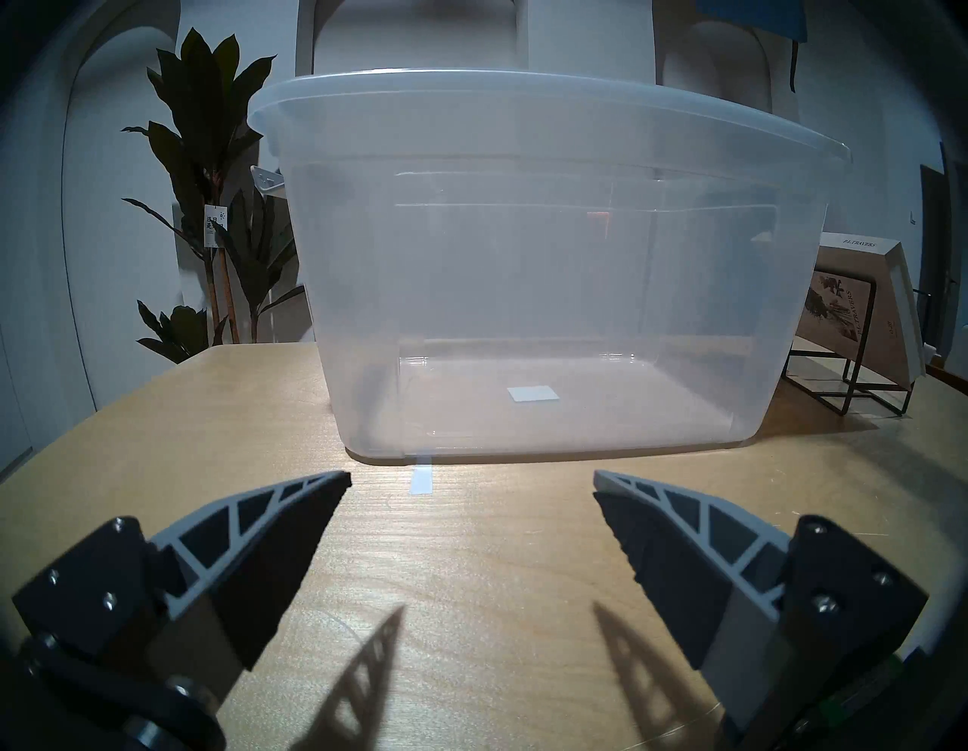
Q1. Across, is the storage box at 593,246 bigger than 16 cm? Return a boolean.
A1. true

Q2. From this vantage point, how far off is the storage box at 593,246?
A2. Somewhere near 20.7 cm.

